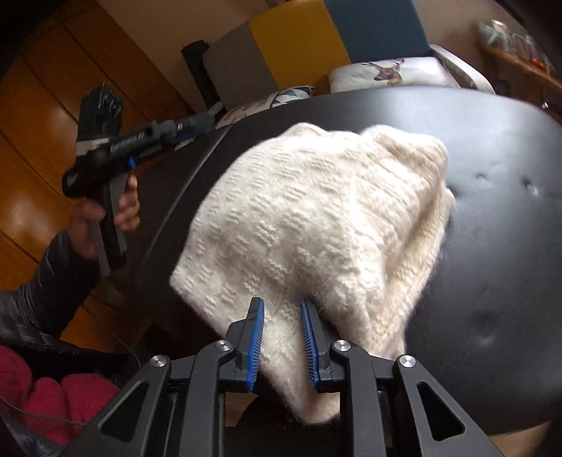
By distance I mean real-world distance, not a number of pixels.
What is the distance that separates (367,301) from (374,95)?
1.445ft

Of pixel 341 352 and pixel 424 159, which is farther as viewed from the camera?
pixel 424 159

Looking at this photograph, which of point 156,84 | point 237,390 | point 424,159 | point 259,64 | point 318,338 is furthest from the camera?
point 156,84

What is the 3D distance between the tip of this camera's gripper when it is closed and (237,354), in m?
0.056

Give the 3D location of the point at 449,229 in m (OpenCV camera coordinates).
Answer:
(0.166, -0.017, 0.163)

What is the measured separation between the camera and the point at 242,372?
6.8cm

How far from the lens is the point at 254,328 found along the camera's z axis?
0.092m

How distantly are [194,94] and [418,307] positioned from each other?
5.920 feet

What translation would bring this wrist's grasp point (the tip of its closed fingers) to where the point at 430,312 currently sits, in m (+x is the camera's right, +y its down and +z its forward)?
(0.124, 0.018, 0.012)

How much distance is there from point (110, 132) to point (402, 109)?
1.416 feet

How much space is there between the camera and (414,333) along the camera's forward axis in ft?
0.462

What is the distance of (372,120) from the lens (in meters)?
0.292

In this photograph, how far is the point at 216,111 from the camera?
101.8 centimetres

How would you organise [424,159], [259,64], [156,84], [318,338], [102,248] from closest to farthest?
[318,338] → [424,159] → [102,248] → [259,64] → [156,84]

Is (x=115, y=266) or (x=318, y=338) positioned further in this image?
(x=115, y=266)

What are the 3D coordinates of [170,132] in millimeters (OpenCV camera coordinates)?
(-110, -115, 176)

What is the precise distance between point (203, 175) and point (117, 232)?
312mm

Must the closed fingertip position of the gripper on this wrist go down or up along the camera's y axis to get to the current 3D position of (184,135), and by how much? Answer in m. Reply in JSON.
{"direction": "up", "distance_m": 0.157}

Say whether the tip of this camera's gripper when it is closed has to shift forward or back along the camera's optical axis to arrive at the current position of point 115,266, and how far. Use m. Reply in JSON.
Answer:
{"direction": "forward", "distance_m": 0.078}

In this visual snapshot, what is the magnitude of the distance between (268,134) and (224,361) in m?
0.448

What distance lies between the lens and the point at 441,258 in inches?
6.14

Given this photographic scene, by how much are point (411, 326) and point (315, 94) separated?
103.0 cm

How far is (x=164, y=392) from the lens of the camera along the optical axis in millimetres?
54

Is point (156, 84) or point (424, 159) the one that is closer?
point (424, 159)

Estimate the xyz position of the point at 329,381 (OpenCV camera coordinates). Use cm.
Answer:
(1.8, 4.8, 6.6)

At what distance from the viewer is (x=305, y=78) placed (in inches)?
30.35

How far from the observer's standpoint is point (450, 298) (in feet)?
0.448
